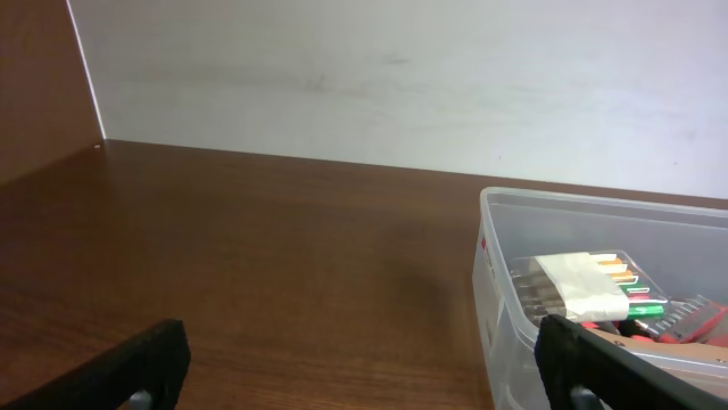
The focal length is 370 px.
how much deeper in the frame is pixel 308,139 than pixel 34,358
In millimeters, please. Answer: roughly 357 millimeters
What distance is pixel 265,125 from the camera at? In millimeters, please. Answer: roughly 633 millimeters
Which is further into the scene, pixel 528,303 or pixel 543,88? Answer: pixel 543,88
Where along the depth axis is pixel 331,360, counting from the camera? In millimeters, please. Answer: roughly 289 millimeters
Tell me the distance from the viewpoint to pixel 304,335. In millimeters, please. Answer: roughly 309 millimeters
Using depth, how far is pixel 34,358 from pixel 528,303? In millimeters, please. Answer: roughly 405 millimeters
